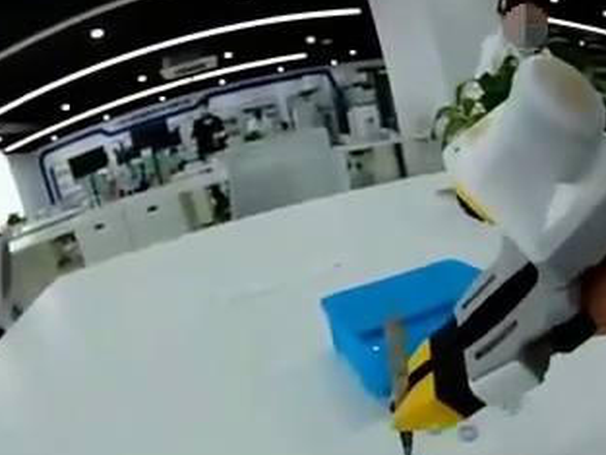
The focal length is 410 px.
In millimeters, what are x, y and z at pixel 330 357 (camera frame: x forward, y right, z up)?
(401, 29, -131)

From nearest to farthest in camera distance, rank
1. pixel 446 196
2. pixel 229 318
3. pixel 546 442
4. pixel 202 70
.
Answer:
pixel 546 442 < pixel 229 318 < pixel 446 196 < pixel 202 70

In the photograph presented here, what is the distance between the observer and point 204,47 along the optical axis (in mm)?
5027

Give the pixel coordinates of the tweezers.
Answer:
(407, 432)

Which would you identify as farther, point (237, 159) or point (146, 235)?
point (146, 235)

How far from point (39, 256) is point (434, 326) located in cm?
364.0

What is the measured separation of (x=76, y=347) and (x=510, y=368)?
0.60m

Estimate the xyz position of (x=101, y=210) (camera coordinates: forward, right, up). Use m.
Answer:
(2.593, -1.376, 0.163)

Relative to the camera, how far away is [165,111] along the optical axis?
5.08 metres

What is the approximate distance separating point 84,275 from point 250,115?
14.792ft

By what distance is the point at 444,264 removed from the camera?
44.3 cm

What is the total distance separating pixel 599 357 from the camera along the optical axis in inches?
11.69

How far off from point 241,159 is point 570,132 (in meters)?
1.70

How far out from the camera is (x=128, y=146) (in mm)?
4977

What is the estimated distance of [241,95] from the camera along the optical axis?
5178 mm

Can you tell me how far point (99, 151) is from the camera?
15.345ft

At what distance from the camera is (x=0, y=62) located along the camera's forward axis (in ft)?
10.71
